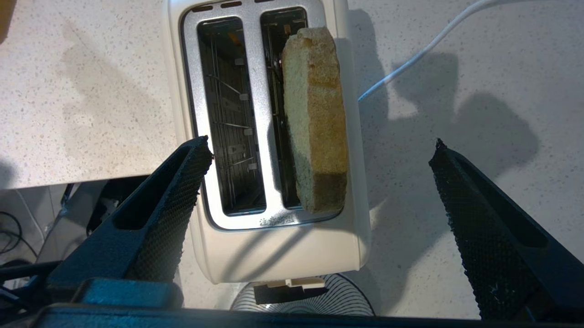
Q: Depth of pixel (513, 51) from the viewer, in mm?
A: 342 mm
Q: From this vantage point, how far off is the bread, in mm?
A: 127 mm
Q: Check: pixel (112, 201) nearer than 400 mm to camera?
A: No
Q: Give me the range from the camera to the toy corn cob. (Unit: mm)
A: Not in the image
